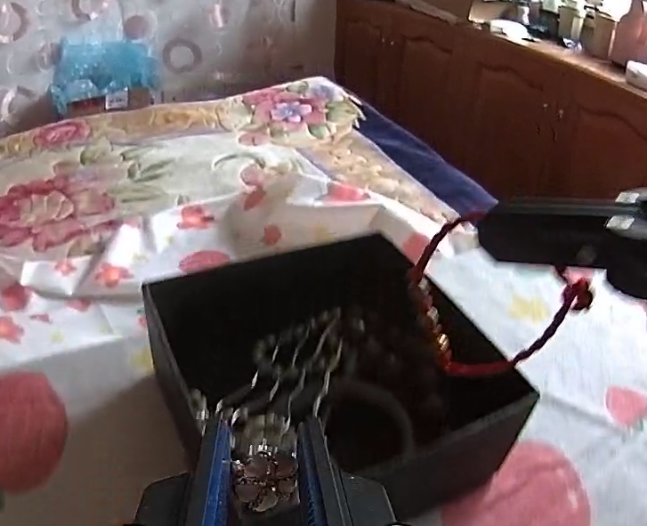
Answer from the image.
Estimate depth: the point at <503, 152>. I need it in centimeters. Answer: Roughly 161.5 cm.
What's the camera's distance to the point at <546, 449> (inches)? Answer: Somewhere near 9.8 in.
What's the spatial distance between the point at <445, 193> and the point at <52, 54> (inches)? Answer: Straight line: 58.0 in.
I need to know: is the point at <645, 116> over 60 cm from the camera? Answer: Yes.
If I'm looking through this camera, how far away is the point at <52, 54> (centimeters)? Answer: Estimated at 168.6 cm.
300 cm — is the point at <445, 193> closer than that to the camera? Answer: Yes.
